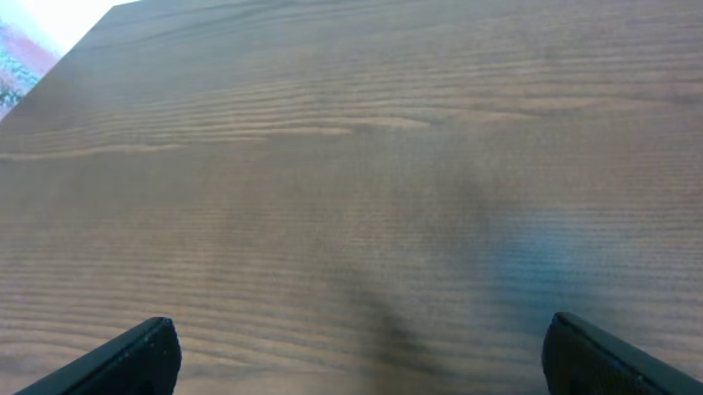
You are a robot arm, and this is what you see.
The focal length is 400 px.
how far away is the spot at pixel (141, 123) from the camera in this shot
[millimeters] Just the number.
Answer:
402
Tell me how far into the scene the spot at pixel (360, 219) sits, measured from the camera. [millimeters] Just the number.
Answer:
264
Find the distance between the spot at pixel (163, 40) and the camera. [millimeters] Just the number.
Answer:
513
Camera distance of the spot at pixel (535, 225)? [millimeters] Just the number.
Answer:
232
